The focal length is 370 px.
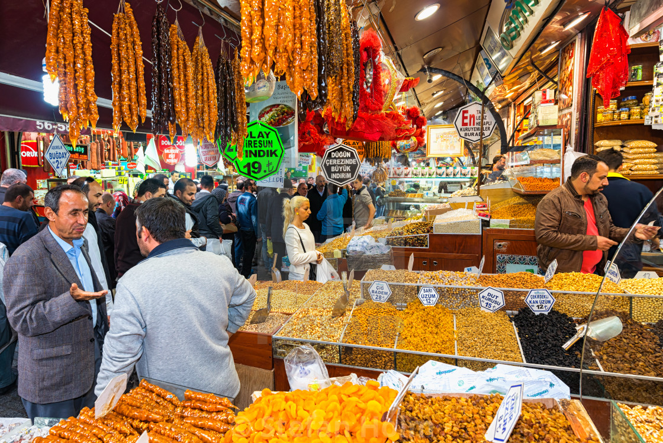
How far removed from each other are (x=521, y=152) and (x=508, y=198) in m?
1.19

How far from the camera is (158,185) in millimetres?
4258

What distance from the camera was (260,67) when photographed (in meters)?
2.02

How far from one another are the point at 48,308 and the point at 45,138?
421 inches

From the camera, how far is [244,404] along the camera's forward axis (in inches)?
102

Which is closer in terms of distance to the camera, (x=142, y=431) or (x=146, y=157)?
(x=142, y=431)

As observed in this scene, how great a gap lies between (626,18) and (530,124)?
182 centimetres

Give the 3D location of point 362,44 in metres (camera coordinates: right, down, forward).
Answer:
(0.31, -1.80, 3.75)

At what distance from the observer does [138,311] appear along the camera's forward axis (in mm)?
1722

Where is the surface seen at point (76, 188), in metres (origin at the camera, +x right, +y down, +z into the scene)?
(-1.73, -0.22, 2.52)

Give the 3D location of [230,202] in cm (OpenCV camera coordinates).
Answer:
(-228, -43, 838)

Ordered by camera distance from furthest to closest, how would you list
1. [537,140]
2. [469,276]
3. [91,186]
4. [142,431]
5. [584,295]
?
[537,140] → [91,186] → [469,276] → [584,295] → [142,431]

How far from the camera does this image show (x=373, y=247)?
12.8 ft

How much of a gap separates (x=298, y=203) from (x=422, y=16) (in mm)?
3339

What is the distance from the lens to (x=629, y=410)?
1385 mm

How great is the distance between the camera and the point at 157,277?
1749 millimetres

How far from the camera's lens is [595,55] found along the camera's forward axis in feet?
13.3

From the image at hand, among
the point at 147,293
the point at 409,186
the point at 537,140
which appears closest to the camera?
the point at 147,293

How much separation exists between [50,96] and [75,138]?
3.00 feet

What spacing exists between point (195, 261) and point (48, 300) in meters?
1.18

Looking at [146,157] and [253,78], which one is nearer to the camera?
[253,78]

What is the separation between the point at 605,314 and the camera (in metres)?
1.73

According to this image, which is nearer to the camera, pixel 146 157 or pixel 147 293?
pixel 147 293
